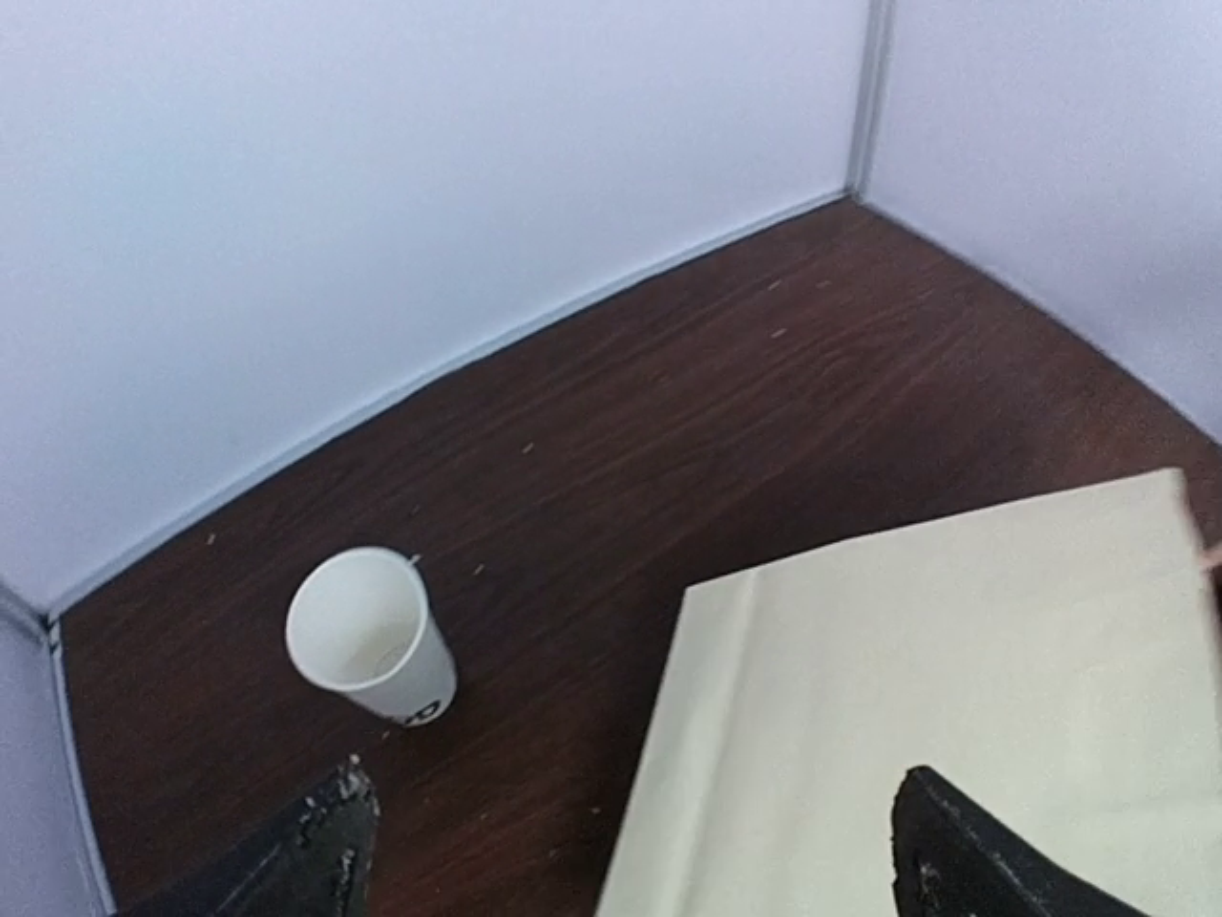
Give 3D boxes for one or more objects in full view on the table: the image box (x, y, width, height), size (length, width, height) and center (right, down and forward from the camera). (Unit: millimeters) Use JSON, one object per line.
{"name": "white paper cup", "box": [284, 546, 172, 180], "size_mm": [88, 88, 108], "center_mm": [-144, 124, 377]}

